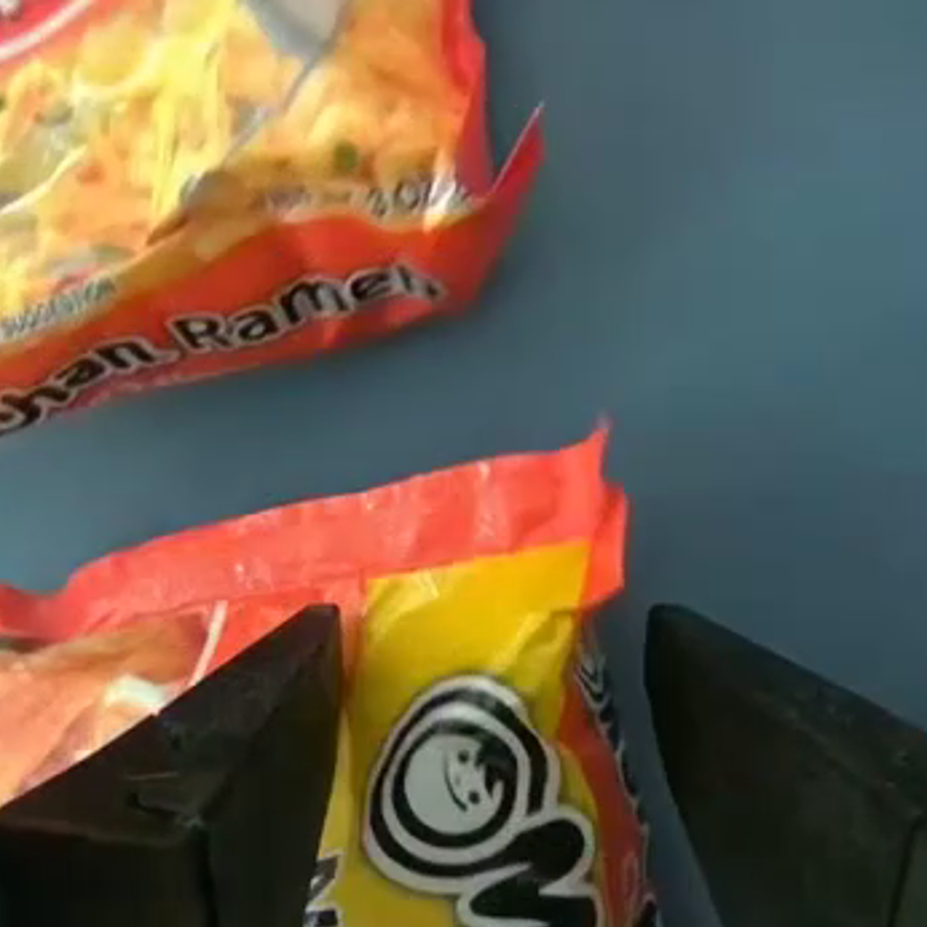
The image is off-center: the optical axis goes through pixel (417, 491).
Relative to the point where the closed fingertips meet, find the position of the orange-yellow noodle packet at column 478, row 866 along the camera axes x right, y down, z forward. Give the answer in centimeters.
[-0.4, 2.1, -1.8]
